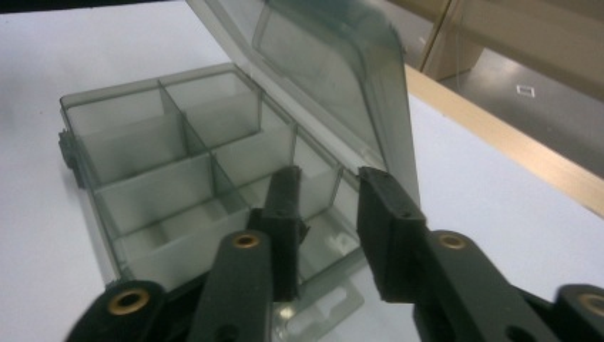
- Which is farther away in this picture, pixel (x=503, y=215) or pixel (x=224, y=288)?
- pixel (x=503, y=215)
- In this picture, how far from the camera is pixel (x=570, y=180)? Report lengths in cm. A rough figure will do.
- about 30 cm
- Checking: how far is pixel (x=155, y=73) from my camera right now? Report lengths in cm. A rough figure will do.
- about 32 cm
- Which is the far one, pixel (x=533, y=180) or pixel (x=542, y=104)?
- pixel (x=542, y=104)
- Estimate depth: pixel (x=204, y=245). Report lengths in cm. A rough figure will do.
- about 15 cm
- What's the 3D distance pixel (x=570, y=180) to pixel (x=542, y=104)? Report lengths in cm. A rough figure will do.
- about 184 cm
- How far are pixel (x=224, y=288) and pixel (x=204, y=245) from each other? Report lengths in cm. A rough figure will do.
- about 11 cm
